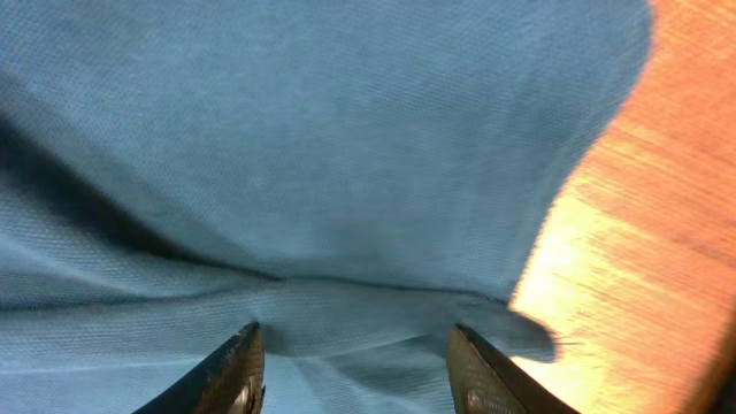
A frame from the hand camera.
> From the wrist camera view, is the blue garment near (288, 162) on the gripper's left side?
Yes.
> Determine the axial distance between the fingertips and the blue garment.
In the pointing direction, the distance still to close between the jaws and the blue garment is 0.8 inches.
> In the tool frame, what's the up/down move from the current aim to the blue garment?
Viewed through the wrist-mounted camera, the blue garment is displaced vertically from the gripper's boresight by 1.6 inches up.
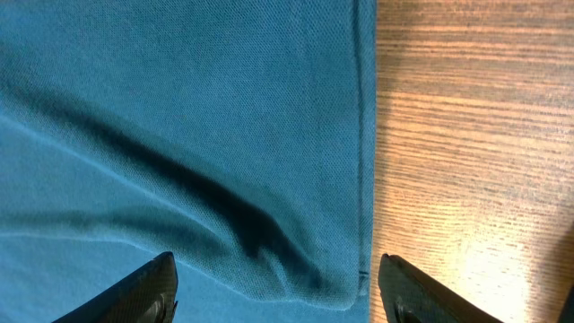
> From the wrist camera view, is the blue cloth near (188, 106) on the gripper's left side?
Yes.
> Determine the axial distance between the fingertips and the blue cloth.
In the pointing direction, the distance still to close between the jaws and the blue cloth is 2.7 inches.
> In the tool frame, what's the up/down move from the current aim to the blue cloth?
Viewed through the wrist-mounted camera, the blue cloth is displaced vertically from the gripper's boresight by 1.4 inches up.
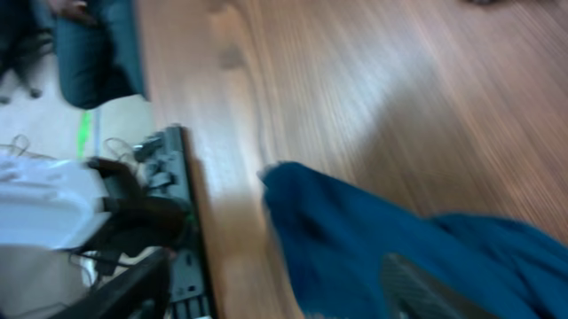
> From the wrist camera view, is the blue cloth near (490, 256) on the gripper's left side?
No.
> Determine the axial distance between the fingertips and the blue cloth near (490, 256).
In the pointing direction, the distance still to close between the jaws and the blue cloth near (490, 256) is 5.5 inches.
